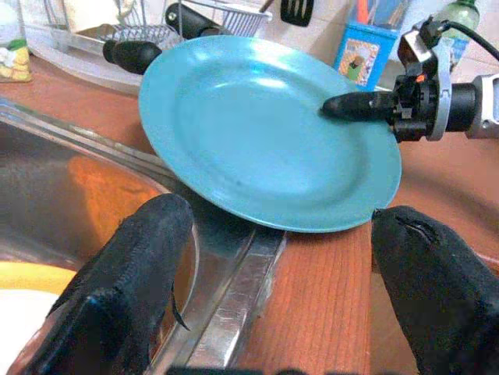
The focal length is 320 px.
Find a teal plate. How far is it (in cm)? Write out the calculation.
Position in the image: (257, 133)
Edge pixels: (145, 72), (394, 196)
Apparent size = √((394 - 145)² + (196 - 72)²) = 278 px
Real size ≈ 22.5 cm
Distance from the camera = focal length · real size / apparent size = 320 · 22.5 / 278 = 25.9 cm
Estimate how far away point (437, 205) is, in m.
0.323
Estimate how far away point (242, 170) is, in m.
0.252
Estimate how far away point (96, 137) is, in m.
0.281
